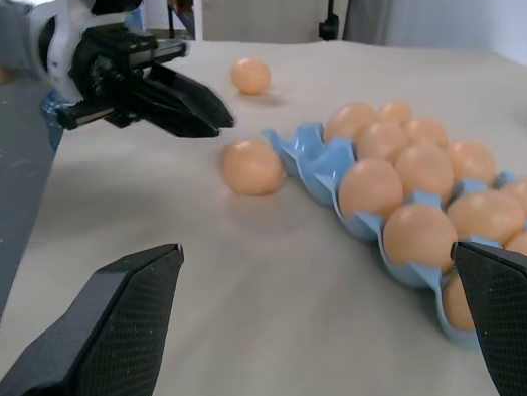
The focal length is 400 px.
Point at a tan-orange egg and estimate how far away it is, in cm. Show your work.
Pixel: (370, 187)
Edges: (339, 188), (401, 187)
Size in the image = √((401 - 339)² + (188 - 187)²) = 62 px
Physical size ≈ 3.9 cm
Distance from the camera = focal length × physical size / size in the image = 400 × 3.9 / 62 = 25.2 cm
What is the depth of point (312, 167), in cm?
29.2
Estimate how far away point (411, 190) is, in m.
0.270
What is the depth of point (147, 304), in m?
0.079
